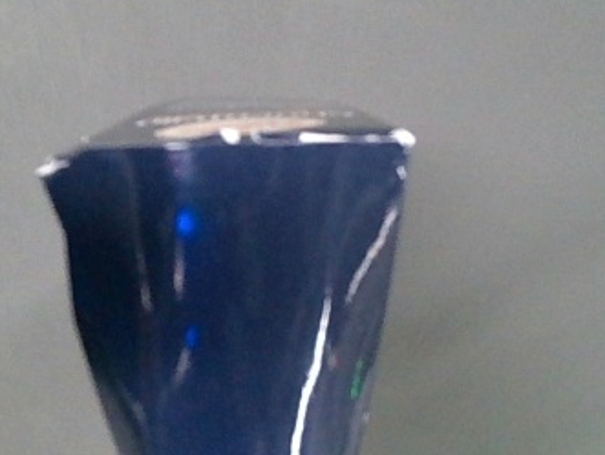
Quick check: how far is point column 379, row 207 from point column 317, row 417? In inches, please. About 2.1 in.
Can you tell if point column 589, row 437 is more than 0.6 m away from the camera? Nope.
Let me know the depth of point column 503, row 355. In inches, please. 14.4 in, roughly.
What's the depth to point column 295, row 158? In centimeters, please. It's about 11.2 cm away.
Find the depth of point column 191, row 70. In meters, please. Around 0.303 m.
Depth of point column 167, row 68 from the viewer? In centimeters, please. Maybe 30.2 cm.
